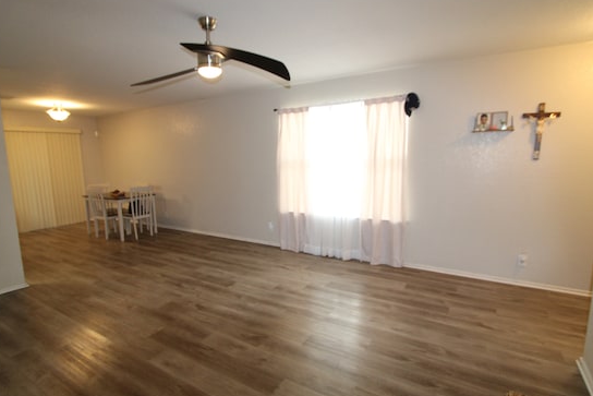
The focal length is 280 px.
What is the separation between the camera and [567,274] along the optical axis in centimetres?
313

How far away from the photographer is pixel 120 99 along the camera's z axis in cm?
487

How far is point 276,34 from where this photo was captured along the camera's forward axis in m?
2.49

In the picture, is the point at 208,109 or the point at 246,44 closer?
the point at 246,44

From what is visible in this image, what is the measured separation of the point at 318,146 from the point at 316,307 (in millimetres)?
2295

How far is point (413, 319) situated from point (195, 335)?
6.27ft

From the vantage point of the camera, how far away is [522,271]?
10.7ft

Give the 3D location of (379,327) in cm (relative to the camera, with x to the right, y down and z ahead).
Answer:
(70, 111, 247)

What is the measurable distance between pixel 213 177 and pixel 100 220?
3350mm

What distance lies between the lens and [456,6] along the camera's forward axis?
212 centimetres

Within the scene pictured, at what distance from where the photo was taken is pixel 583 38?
2.80 meters

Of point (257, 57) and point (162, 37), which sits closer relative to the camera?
point (257, 57)

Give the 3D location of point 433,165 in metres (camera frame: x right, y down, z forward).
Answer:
(1.65, -0.40, 3.57)

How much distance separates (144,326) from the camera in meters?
2.42

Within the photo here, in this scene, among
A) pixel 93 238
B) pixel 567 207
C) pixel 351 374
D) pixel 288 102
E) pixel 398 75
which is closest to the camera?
pixel 351 374

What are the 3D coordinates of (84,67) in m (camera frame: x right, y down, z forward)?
(-2.42, -1.49, 3.11)

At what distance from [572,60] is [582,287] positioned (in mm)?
2265

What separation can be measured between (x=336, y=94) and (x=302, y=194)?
1522 millimetres

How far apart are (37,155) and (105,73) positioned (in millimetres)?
4063

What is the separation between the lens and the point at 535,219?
3.18m

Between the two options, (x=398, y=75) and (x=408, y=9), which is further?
(x=398, y=75)

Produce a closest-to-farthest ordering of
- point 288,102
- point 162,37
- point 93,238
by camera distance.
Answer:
1. point 162,37
2. point 288,102
3. point 93,238

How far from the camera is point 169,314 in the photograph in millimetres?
2623
